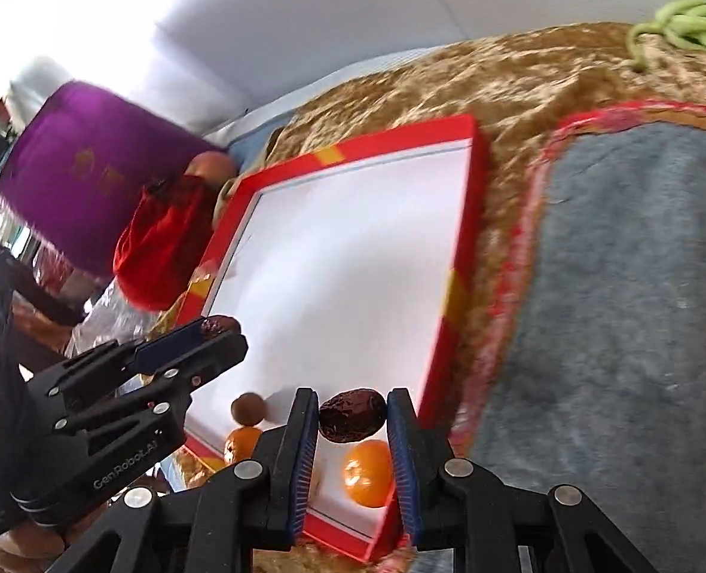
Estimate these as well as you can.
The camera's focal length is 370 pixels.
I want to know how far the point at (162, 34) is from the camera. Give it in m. ~0.429 metres.
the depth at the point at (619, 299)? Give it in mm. ~139 millimetres.
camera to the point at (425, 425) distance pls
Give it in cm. ~15.9 centimetres.
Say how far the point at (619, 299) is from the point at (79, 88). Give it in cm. ~65.8 centimetres.
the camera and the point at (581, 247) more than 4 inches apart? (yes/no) Yes.
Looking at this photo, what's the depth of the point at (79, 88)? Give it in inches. ~14.8 inches.
